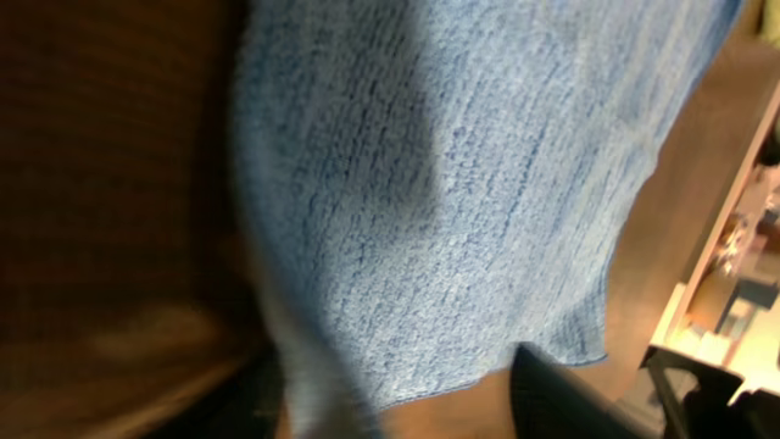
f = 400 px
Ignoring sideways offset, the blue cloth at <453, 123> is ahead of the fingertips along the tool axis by five centimetres.
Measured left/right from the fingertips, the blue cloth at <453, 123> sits two centimetres right.
